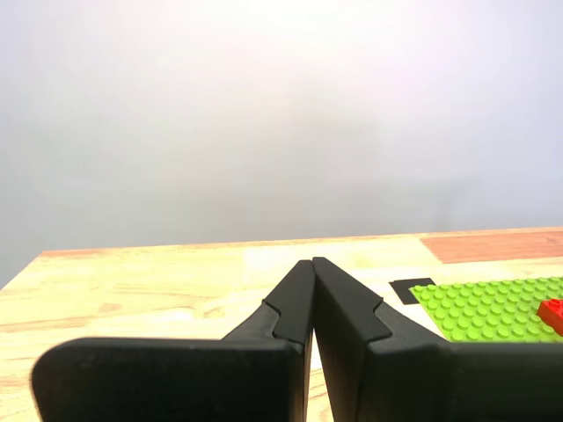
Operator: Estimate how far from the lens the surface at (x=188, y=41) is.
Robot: Around 86.7 cm.
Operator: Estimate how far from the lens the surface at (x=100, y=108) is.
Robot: Around 89.8 cm.
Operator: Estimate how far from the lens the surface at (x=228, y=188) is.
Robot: Around 102.1 cm.
